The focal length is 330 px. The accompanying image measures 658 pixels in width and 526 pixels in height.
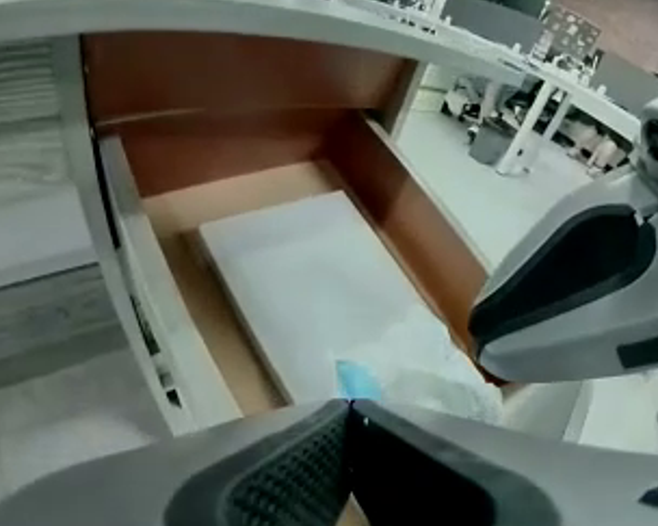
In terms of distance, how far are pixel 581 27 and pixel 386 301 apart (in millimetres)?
2483

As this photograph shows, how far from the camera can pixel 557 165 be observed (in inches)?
108.26

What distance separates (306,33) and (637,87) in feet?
6.96

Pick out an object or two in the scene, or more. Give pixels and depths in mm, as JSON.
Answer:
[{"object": "drawer", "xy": [399, 200], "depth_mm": 240}]

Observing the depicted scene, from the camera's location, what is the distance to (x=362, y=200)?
0.27m

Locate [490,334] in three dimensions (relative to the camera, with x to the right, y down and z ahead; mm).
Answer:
(71, 32, 133)

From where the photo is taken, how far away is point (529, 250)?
0.477ft

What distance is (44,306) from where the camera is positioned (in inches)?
16.74

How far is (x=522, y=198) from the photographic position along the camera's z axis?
192.3 cm

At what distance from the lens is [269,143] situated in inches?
8.91

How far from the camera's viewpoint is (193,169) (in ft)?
0.66

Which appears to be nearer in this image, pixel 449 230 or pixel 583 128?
pixel 449 230

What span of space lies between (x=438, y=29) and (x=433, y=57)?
260.4cm

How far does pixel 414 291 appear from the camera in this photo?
22.6 centimetres

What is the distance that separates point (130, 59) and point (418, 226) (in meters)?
0.20

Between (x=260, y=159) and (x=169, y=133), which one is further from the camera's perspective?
(x=260, y=159)

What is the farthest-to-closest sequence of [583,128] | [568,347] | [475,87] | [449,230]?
[583,128] > [475,87] > [449,230] > [568,347]

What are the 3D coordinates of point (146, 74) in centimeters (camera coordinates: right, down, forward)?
(-8.7, -8.7, 12.9)
